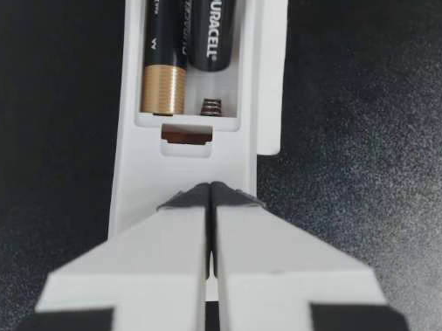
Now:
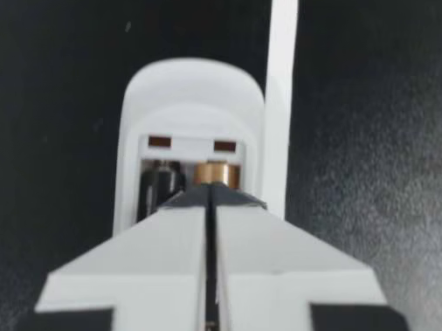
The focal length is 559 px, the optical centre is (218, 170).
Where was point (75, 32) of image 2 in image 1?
out of view
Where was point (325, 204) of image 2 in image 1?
[325, 20]
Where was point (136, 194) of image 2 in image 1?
out of view
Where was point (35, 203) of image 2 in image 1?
[49, 19]
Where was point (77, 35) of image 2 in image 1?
out of view
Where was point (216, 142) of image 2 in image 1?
out of view
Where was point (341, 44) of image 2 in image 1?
out of view
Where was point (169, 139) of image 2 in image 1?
out of view
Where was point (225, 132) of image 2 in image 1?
out of view
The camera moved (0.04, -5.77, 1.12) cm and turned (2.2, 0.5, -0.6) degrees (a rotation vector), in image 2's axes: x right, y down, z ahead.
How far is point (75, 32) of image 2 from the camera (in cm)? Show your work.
Same point in image 1: out of view, so can't triangulate
Depth by eye: about 19.4 cm
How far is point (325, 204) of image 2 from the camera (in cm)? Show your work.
Same point in image 1: (325, 20)
Lens distortion: small
Corrected for the turn = (325, 20) rotated by (-2.2, -0.5, 0.6) degrees = (320, 44)
Parallax in y = 44 - 204 = -160 px
Pixels from centre = 44 - 170 = -126 px
Depth = (focal length * move down - pixels from centre * move ahead) / parallax = (559 * (-5.77) - (-126) * 1.12) / (-160) = (-3225.43 - (-141.12)) / (-160) = -3084.31 / (-160) = 19.3 cm
